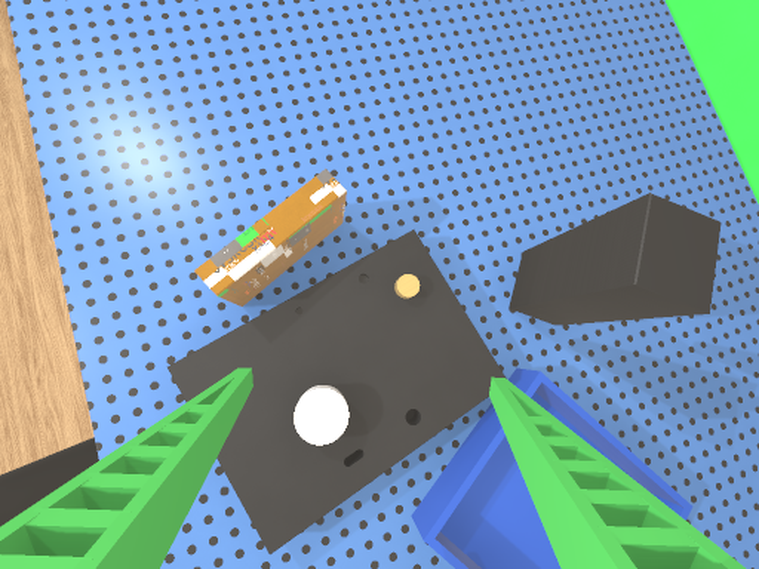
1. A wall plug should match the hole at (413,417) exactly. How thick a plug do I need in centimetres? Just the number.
1.1
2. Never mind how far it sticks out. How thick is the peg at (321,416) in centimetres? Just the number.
3.5
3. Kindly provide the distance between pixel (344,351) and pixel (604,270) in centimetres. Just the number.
17.1
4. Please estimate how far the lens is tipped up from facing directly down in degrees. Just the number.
13
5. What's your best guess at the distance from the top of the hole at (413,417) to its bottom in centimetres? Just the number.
1.9
